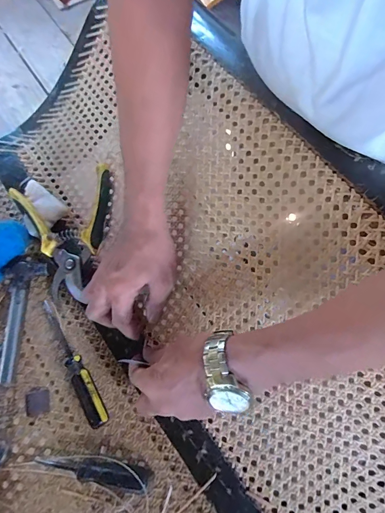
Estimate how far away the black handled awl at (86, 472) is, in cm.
34.6
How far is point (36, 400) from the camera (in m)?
0.377
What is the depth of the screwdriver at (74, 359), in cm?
38.4
